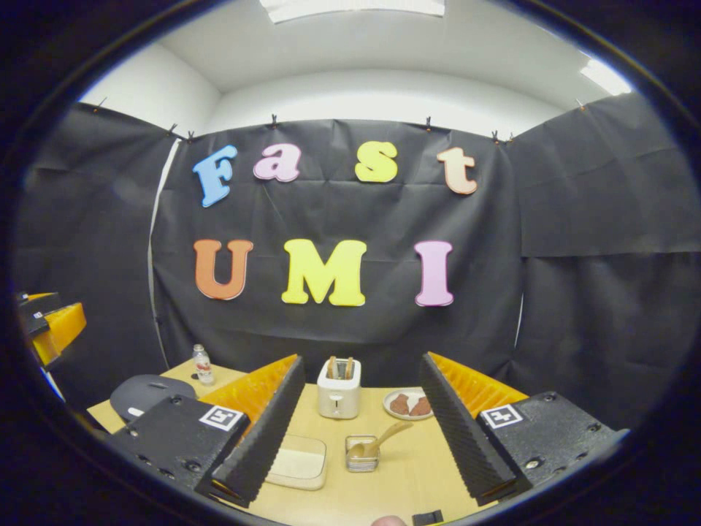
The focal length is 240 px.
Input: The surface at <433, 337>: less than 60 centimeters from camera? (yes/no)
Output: no
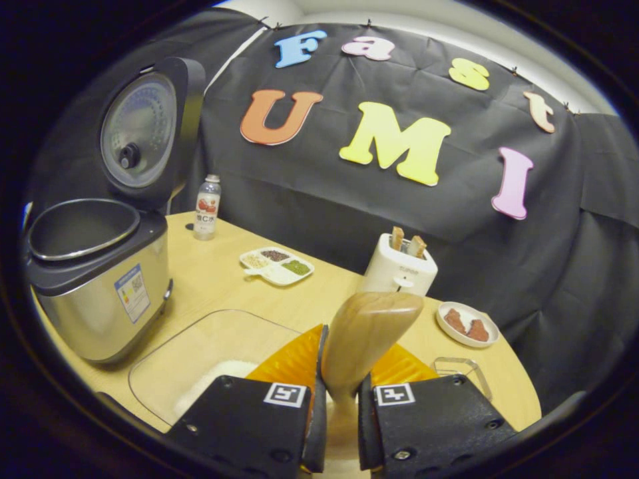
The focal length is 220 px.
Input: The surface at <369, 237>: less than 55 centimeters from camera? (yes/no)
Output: no
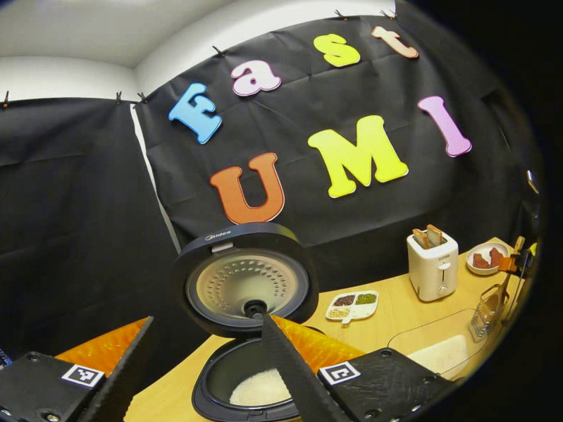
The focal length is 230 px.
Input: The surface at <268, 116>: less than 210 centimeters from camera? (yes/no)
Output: yes
